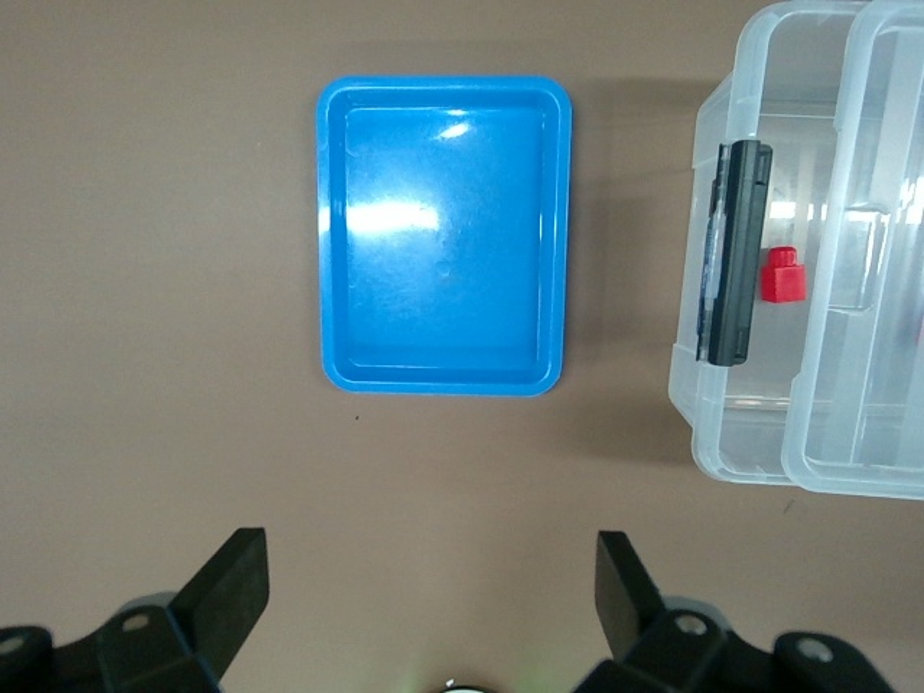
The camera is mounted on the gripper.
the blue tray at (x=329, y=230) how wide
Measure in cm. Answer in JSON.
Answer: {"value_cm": 26.4}
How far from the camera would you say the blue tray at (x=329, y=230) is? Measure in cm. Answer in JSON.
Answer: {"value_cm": 59.8}
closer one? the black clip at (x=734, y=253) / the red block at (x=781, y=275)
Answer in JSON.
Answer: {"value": "black clip"}
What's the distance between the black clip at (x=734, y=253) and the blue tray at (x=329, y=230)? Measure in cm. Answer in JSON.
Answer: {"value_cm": 39.4}
